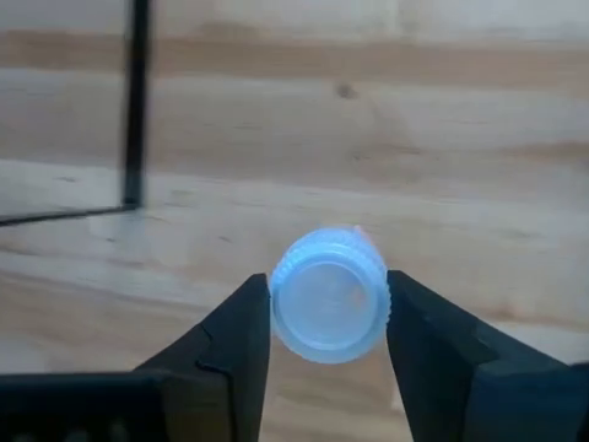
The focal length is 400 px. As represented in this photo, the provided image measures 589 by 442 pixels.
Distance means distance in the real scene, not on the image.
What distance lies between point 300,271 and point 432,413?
44mm

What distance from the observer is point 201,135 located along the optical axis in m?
0.176

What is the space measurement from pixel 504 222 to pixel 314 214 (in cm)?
7.6

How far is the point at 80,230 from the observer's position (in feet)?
0.621

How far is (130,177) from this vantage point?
0.183m

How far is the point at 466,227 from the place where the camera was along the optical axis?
16.0 cm

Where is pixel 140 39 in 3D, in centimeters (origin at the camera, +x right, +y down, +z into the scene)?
(-7.0, -8.2, 17.8)

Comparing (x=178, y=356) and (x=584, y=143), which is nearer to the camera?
(x=178, y=356)

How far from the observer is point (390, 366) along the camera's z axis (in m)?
0.169

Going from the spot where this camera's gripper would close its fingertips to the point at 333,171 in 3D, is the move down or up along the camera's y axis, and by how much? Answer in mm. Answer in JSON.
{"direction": "up", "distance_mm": 39}

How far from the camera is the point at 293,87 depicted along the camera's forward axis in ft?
0.550

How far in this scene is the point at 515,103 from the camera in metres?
0.153

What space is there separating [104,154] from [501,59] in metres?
0.175

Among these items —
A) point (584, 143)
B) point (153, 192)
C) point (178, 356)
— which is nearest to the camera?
point (178, 356)

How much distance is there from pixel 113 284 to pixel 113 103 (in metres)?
0.085

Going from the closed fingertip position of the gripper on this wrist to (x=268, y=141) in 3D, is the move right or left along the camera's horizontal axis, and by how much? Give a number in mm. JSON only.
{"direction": "left", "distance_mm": 21}

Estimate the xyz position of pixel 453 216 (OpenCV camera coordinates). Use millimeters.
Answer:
(64, -2, 160)

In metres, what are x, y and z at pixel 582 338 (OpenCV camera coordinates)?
(0.113, 0.046, 0.155)

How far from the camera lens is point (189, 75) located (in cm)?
17.5

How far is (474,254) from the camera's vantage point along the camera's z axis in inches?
6.29

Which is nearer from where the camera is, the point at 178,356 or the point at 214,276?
the point at 178,356

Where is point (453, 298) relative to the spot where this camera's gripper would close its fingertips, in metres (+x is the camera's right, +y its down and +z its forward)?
(0.055, 0.013, 0.053)

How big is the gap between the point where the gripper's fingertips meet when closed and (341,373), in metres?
0.080

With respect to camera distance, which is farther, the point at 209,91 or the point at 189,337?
the point at 209,91

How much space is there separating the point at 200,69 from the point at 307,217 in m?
0.081

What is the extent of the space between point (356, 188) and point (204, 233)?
2.77 inches

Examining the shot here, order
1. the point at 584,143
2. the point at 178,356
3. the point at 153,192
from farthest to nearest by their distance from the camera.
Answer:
the point at 153,192 > the point at 584,143 > the point at 178,356
